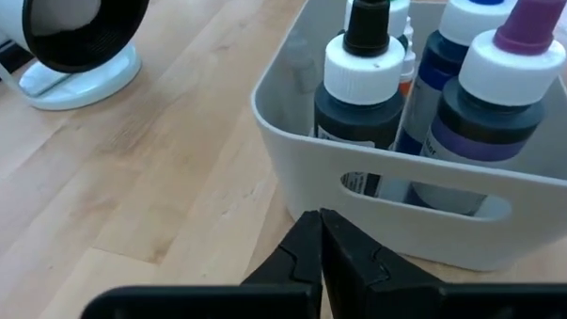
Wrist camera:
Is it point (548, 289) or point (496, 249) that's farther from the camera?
Point (496, 249).
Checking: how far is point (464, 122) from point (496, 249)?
Approximately 6.1 centimetres.
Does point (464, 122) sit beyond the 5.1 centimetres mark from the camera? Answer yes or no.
Yes.
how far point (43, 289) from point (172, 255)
Approximately 6.9 centimetres.
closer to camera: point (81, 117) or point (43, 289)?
Point (43, 289).
